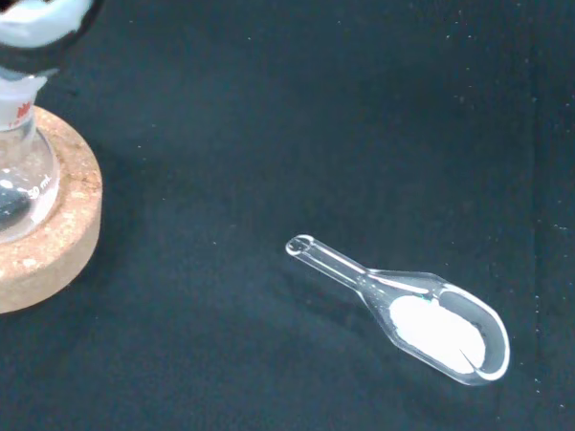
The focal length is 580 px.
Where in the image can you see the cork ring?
(35, 245)

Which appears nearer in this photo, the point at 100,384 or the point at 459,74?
the point at 100,384

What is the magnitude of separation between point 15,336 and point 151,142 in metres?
0.105

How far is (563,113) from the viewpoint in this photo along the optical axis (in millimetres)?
387

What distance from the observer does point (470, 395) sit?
25.6cm

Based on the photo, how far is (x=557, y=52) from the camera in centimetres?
42.5

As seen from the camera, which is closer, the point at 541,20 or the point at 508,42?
the point at 508,42

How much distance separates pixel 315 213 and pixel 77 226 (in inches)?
4.49

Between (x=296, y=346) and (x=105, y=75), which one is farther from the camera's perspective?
(x=105, y=75)

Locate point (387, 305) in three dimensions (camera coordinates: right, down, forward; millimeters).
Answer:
(44, 39, 254)

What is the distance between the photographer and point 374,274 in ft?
0.829

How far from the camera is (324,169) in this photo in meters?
0.298

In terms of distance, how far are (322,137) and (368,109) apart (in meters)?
0.040

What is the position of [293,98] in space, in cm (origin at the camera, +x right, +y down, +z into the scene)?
(0.3, -6.3, 31.7)

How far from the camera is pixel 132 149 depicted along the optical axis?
0.880 feet

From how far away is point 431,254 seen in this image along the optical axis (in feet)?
0.951

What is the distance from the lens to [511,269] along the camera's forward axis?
0.301 metres

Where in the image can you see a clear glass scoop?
[414,315]

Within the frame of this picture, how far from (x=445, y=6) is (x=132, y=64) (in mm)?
231
